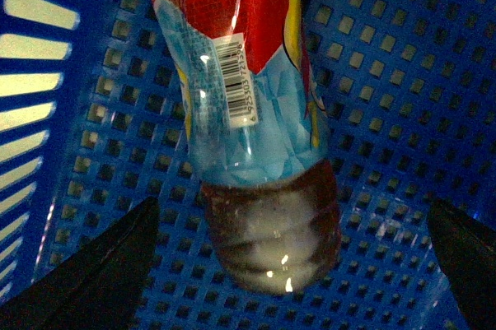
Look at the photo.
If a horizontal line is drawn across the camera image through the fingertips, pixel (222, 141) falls above it.
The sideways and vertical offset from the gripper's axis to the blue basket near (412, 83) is 7.7 cm right and 0.2 cm up.
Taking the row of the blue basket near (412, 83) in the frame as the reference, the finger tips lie below it.
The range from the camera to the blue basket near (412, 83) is 18.7 cm.
